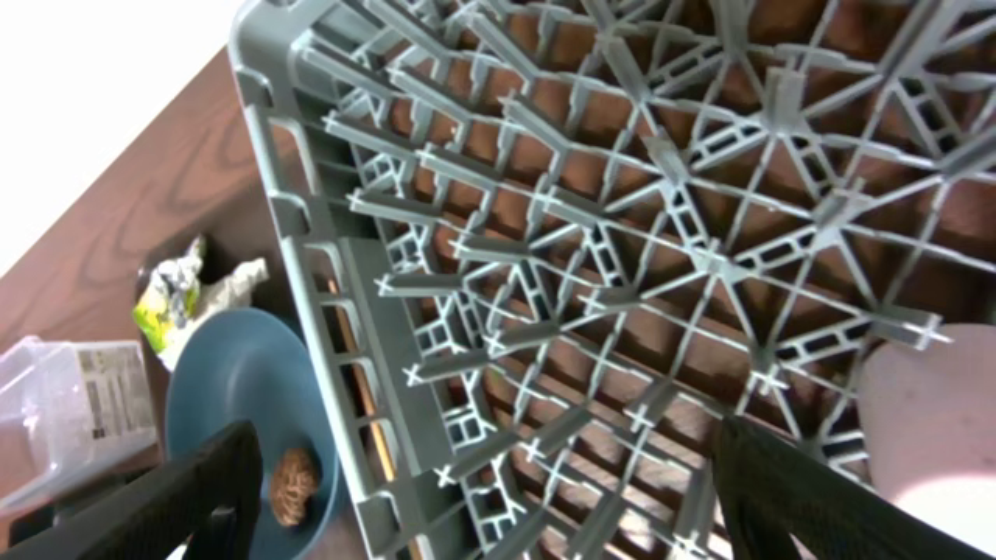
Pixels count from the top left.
- How much further along its pointing direction must the tool tip go to reach the level of the rack at [624, 234]?
- 0.210 metres
- Tell me which way, left or right, the TCP should go for the rack at [624, 234].
- right
